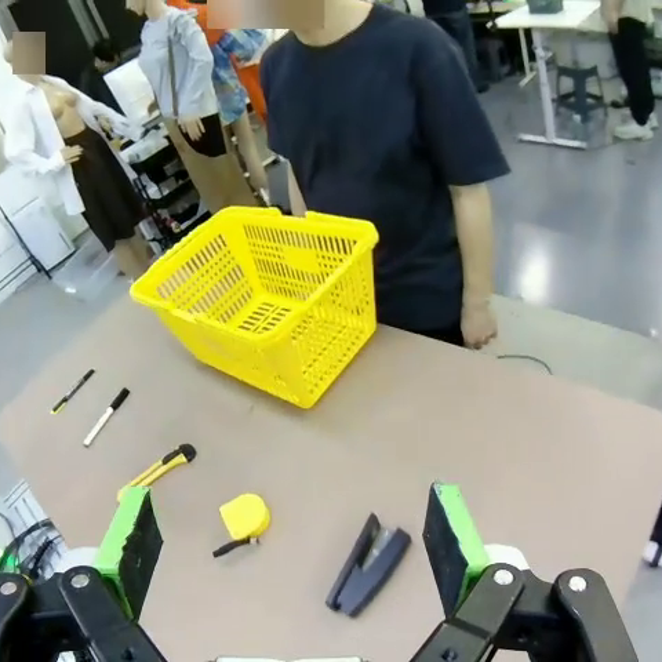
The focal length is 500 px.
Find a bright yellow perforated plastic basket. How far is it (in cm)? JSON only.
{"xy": [258, 297], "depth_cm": 96.7}
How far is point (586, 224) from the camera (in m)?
2.211
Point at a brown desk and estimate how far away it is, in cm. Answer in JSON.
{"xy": [506, 442], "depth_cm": 58.2}
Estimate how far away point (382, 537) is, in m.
0.537
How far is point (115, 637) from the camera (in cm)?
7.8
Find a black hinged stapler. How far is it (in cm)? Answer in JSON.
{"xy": [368, 563], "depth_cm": 51.2}
